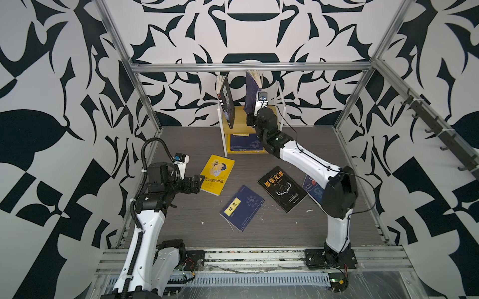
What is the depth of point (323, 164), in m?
0.547
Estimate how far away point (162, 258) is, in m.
0.582
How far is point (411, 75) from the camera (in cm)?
75.2
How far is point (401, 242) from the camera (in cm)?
80.3
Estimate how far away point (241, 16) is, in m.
0.807
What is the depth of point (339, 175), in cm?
52.0
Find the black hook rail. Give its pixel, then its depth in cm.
(421, 111), 66.4 cm
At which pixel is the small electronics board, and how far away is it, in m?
(339, 282), 0.713 m
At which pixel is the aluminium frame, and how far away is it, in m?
(138, 68), 0.951 m
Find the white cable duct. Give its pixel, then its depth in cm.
(304, 279), 71.6 cm
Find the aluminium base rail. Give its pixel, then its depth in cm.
(386, 259), 77.4 cm
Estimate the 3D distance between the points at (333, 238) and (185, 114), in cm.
101.9
